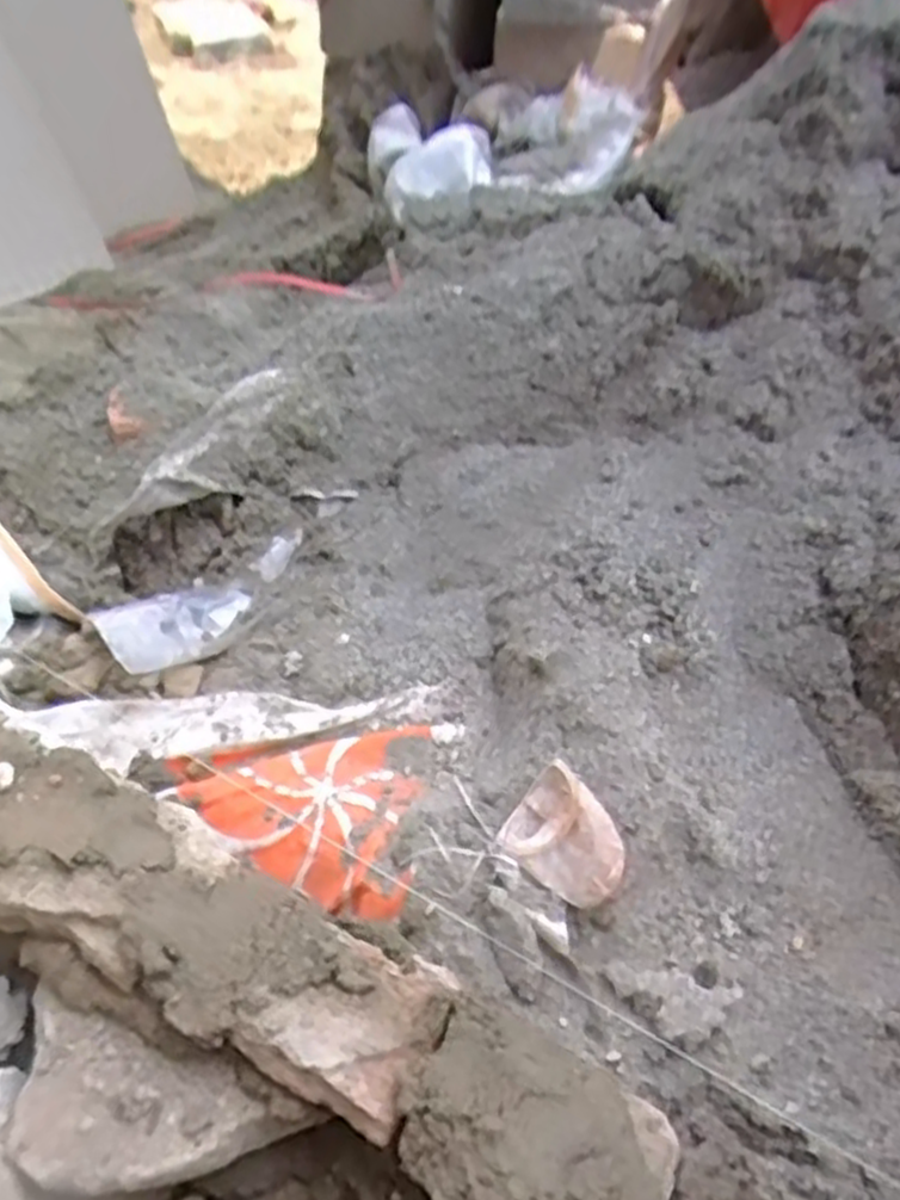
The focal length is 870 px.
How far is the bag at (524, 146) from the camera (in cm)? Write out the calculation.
Opposite edges: (369, 172), (644, 120)
True size ≈ 37.0 cm
Size in pixels = √((644 - 369)² + (172 - 120)²) = 280 px
Distance = focal length · true size / size in pixels = 870 · 37.0 / 280 = 115.0 cm
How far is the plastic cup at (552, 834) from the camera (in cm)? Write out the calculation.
Opposite edges: (522, 798), (620, 882)
True size ≈ 9.2 cm
Size in pixels = √((620 - 522)² + (882 - 798)²) = 129 px
Distance = focal length · true size / size in pixels = 870 · 9.2 / 129 = 62.0 cm
